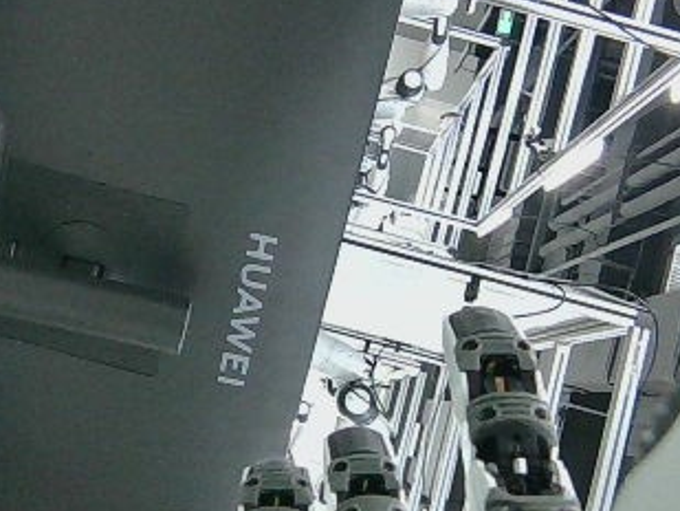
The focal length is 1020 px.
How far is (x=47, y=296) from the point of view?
0.581 m

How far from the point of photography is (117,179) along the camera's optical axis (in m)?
0.649

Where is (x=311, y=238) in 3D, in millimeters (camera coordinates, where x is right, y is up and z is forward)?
(-18, 10, 647)

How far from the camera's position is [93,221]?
2.149 feet

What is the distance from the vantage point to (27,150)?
651 mm

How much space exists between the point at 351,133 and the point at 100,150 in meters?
0.159

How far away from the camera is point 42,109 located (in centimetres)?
64.5

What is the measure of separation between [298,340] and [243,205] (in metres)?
0.094

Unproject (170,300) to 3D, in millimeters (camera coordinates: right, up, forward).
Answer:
(-100, -27, 596)

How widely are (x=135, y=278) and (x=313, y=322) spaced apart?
119 millimetres

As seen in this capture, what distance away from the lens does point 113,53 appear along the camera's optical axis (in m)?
0.635

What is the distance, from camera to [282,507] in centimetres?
21.4

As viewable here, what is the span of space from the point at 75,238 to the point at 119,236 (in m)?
0.029

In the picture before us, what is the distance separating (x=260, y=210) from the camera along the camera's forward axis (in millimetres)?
645

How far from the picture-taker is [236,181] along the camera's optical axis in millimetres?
642

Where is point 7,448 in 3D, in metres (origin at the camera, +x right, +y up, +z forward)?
(-0.230, -0.133, 0.693)

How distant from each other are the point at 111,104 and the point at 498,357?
1.520 feet
